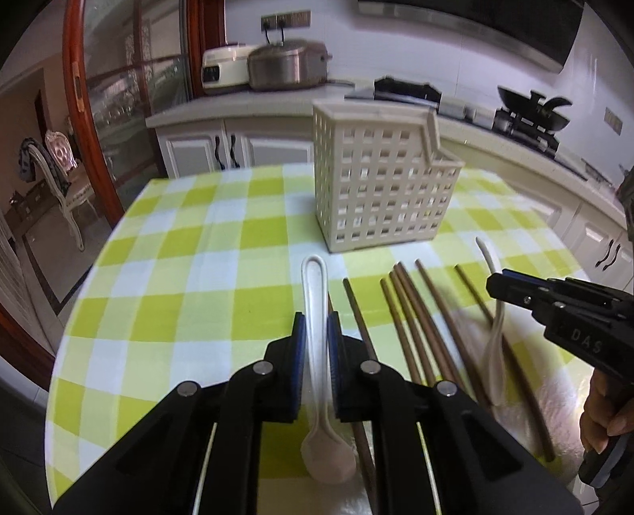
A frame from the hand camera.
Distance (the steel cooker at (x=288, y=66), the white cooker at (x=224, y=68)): 31 centimetres.
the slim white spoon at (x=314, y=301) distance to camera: 13 centimetres.
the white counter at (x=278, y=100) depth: 56 centimetres.
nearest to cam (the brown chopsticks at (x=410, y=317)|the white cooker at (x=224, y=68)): The brown chopsticks.
